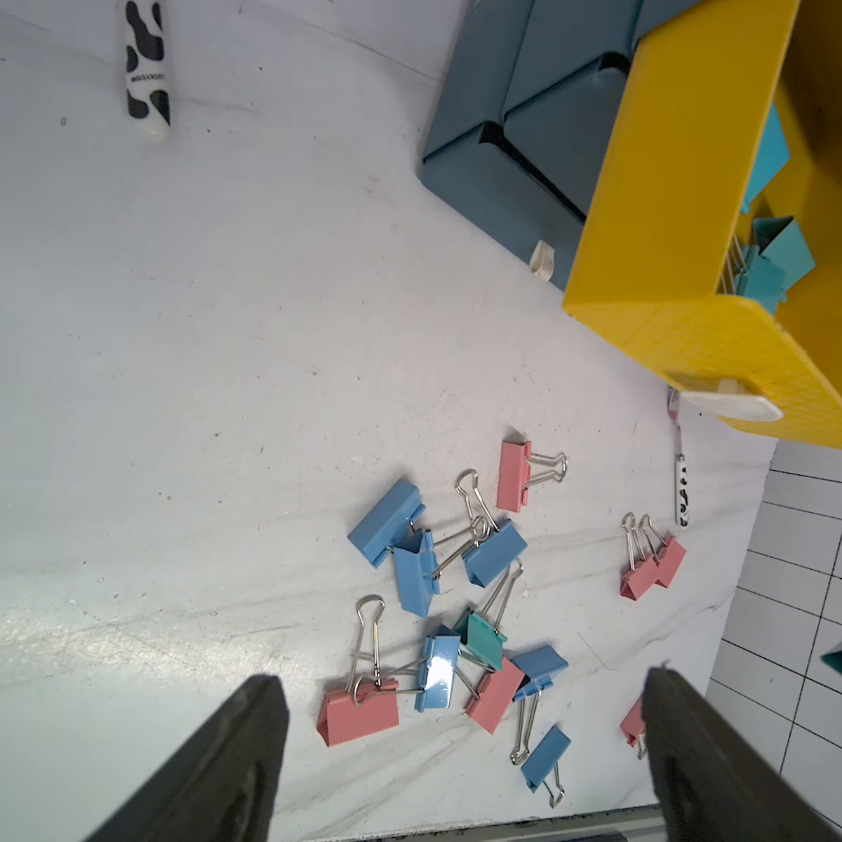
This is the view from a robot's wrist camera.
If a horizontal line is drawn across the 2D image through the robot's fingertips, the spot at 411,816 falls below it.
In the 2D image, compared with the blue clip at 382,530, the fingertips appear lower.
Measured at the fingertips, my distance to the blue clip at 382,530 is 21.1 cm.
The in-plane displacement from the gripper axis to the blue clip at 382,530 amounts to 4.3 cm left and 10.5 cm down.
